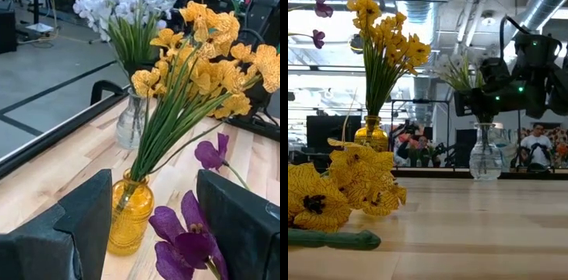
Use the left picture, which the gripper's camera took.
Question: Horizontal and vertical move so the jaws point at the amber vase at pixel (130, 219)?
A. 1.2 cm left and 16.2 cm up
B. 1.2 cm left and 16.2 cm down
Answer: B. 1.2 cm left and 16.2 cm down

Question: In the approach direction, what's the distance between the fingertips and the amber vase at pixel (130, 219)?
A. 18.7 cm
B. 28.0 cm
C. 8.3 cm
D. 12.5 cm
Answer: A. 18.7 cm

